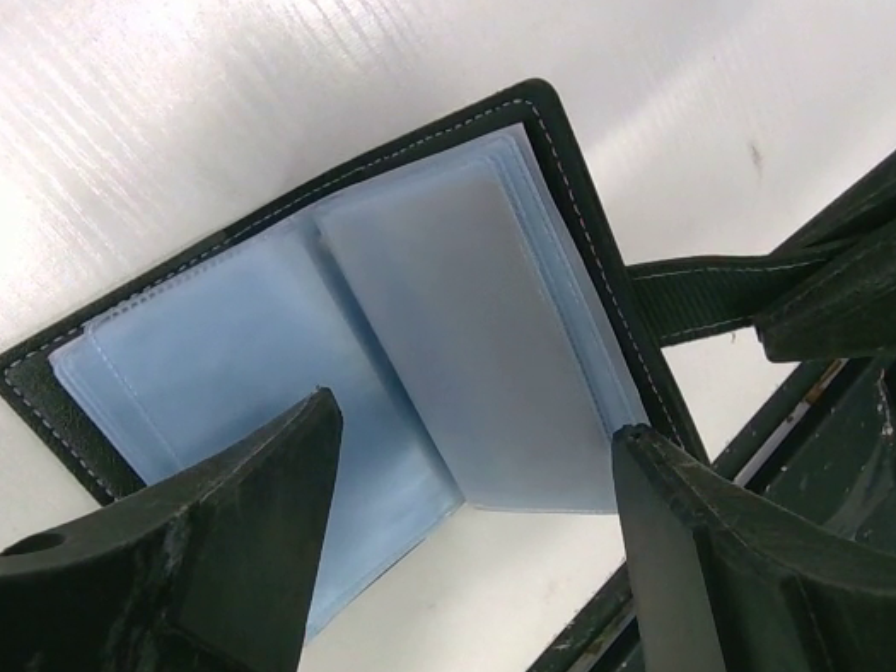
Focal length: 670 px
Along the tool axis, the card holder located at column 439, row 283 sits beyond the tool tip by 1.1in.
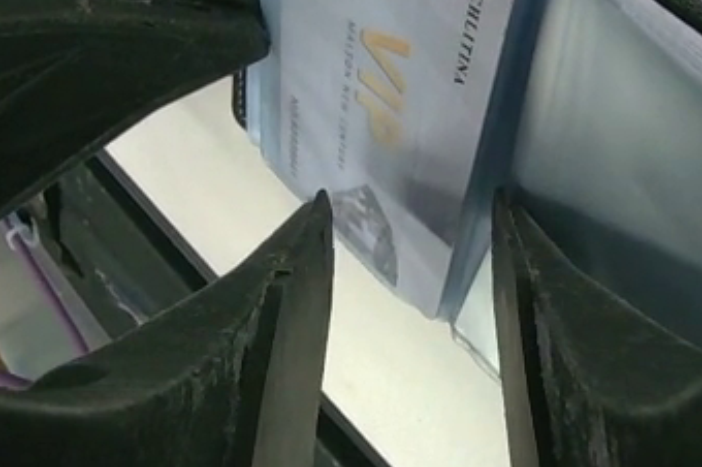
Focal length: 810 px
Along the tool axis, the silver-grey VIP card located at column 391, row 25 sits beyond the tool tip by 0.8in.
